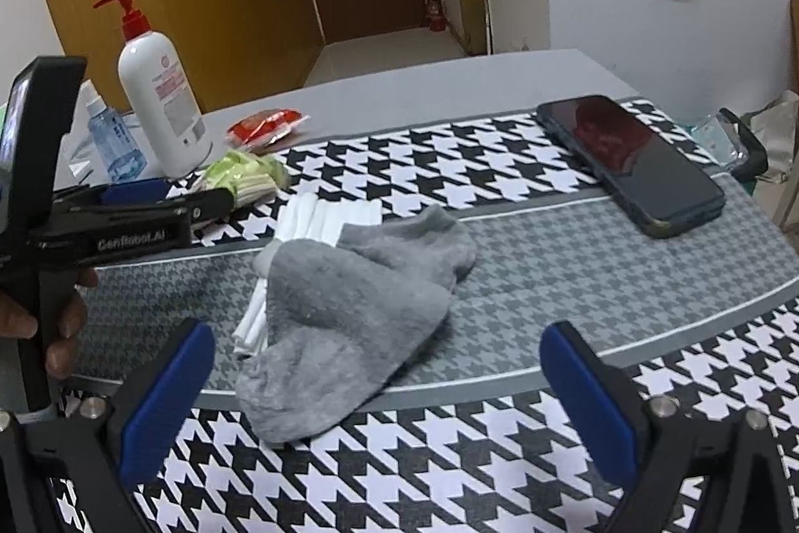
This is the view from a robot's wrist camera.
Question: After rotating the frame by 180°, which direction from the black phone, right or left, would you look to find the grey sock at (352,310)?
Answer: right

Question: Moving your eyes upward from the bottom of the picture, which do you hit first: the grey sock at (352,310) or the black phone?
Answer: the grey sock

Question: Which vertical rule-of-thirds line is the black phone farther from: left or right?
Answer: left

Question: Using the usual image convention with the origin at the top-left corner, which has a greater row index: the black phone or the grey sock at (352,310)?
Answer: the grey sock

